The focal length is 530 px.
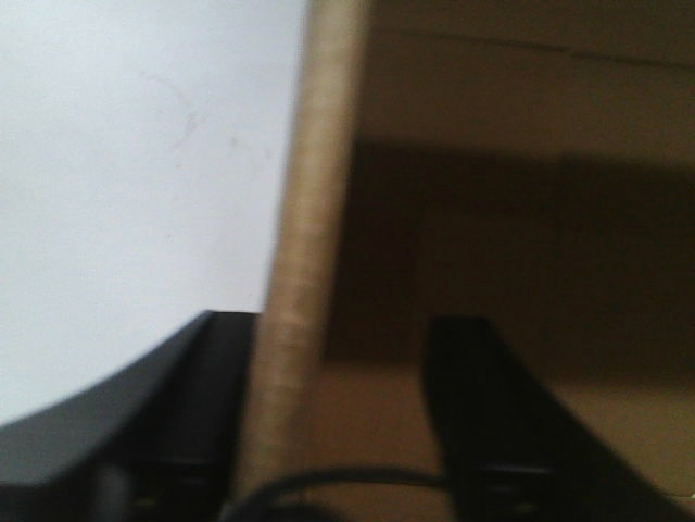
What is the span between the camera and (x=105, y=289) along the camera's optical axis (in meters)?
0.336

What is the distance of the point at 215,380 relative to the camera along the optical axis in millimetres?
94

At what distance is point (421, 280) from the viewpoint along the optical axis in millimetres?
312

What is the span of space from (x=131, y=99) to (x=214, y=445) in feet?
1.036

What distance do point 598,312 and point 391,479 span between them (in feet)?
0.526

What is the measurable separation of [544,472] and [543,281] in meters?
0.271

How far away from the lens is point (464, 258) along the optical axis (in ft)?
1.055

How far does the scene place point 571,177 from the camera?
0.332 metres

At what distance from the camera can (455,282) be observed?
12.51 inches

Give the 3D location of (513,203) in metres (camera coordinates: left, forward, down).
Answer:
(-0.109, 0.329, -0.019)

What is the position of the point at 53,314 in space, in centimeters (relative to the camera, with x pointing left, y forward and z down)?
(17.3, 33.4, 4.9)

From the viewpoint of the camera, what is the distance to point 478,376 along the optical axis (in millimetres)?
98

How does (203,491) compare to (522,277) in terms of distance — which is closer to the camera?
(203,491)

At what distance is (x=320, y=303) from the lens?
3.43 inches

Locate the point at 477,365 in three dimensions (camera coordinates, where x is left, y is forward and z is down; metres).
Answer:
(-0.027, 0.101, 0.025)

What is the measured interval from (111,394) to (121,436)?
0.014m

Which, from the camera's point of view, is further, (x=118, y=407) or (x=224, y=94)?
(x=224, y=94)

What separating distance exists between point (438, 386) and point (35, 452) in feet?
0.245

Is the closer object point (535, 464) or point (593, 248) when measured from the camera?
point (535, 464)

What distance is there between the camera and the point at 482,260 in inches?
12.76

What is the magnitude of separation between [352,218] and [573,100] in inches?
6.18
